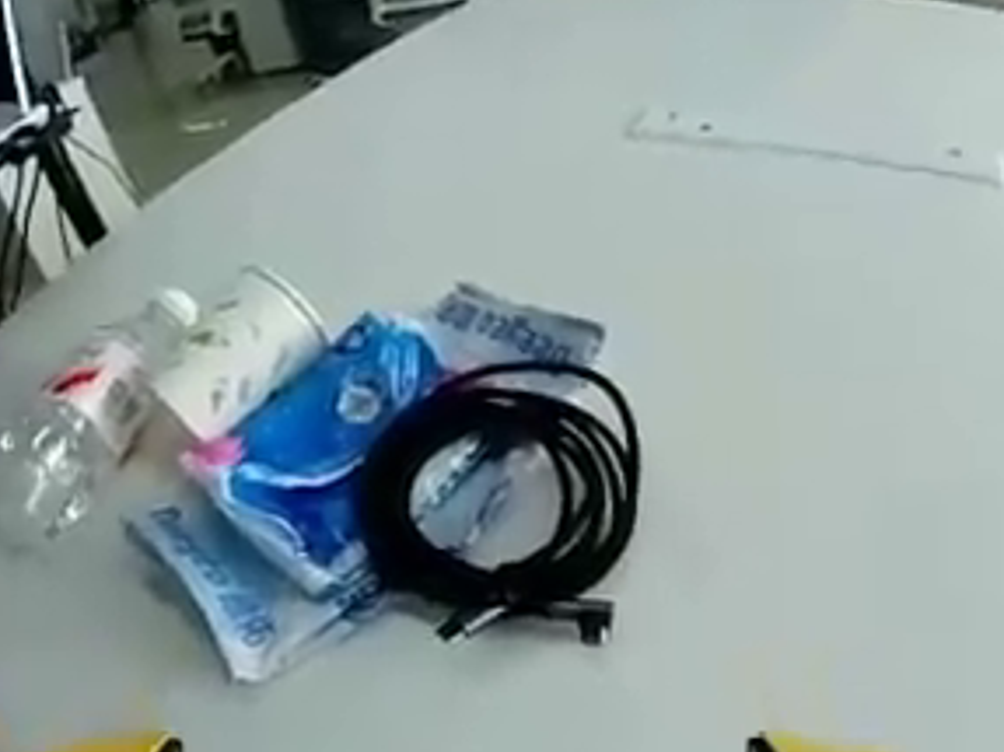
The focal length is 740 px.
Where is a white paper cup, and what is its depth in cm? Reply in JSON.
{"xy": [257, 334], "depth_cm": 34.1}
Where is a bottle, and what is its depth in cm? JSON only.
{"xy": [71, 438], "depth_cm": 34.4}
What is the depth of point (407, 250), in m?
0.474
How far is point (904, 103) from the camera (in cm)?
49.5
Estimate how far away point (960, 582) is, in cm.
21.3
